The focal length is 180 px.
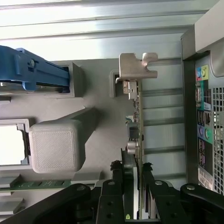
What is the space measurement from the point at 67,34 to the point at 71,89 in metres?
0.087

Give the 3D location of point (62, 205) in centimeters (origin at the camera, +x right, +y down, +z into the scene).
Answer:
(-2.3, 4.3, 8.6)

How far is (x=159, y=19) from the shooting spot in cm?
23.4

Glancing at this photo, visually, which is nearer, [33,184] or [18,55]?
[18,55]

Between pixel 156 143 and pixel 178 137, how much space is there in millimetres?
33

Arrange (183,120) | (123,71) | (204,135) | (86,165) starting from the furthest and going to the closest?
(86,165) → (183,120) → (204,135) → (123,71)

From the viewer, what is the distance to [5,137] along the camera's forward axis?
23.7cm

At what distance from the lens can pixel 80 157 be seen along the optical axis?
0.108 m

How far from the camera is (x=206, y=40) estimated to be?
0.525 feet

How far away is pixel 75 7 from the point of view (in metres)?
0.239

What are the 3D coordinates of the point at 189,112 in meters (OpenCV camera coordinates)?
(0.097, 0.000, 0.226)

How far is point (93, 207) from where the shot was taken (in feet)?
0.317

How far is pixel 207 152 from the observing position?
204 mm

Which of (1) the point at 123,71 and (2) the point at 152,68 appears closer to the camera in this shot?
(1) the point at 123,71

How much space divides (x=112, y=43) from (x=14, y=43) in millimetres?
128

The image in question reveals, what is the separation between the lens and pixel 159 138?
0.250 m

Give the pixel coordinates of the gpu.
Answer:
(137,117)

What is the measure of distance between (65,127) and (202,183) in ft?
0.657
